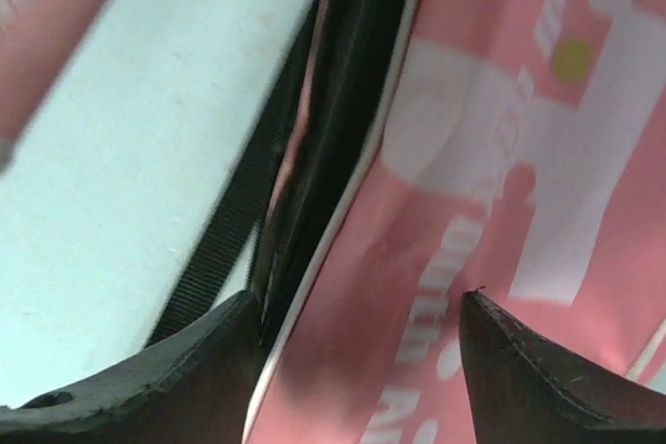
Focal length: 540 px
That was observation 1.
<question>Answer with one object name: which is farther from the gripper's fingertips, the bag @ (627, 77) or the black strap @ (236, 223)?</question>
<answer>the bag</answer>
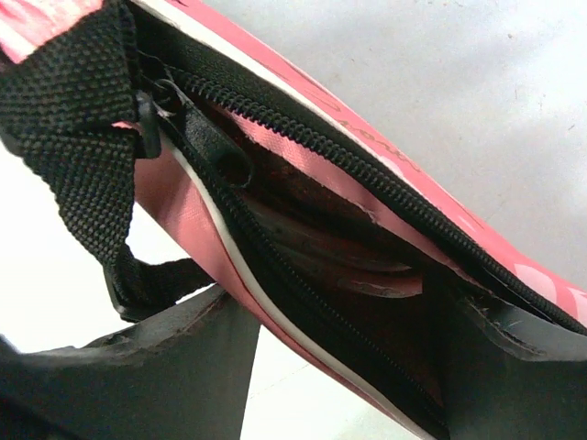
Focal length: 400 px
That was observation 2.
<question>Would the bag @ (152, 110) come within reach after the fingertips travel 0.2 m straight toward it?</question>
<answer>yes</answer>
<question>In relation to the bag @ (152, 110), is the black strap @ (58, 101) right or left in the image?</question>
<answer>left</answer>
